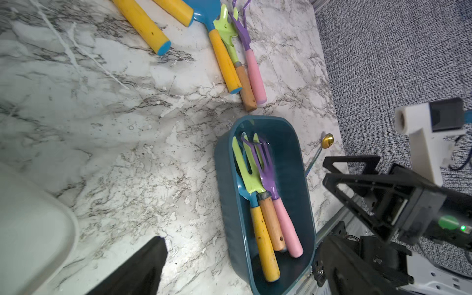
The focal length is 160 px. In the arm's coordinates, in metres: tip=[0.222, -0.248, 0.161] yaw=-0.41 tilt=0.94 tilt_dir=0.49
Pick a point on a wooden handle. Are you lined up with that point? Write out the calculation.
Wooden handle: pixel (269, 264)
Where the gripper would land if lowered straight down: (164, 214)
Gap right in the picture ~ 0.139 m
Gap up in the picture ~ -0.072 m
Picture right, in the arm's axes = (cos(yaw), sin(yaw)) = (cos(-0.41), sin(-0.41)) = (0.917, -0.399)
Picture up, in the arm's axes = (-sin(yaw), cos(yaw)) = (0.399, 0.917)
Move = gap right * picture right + gap up * picture up = 0.139 * (0.917, -0.399) + (-0.072) * (0.399, 0.917) = (0.099, -0.121) m
Target = tip + move = (0.222, -0.248) + (0.099, -0.121) = (0.321, -0.369) m
Distance to move = sqrt(0.099**2 + (-0.121)**2) = 0.156 m
Lined up (within 0.02 m)? 0.156 >= 0.02, so no
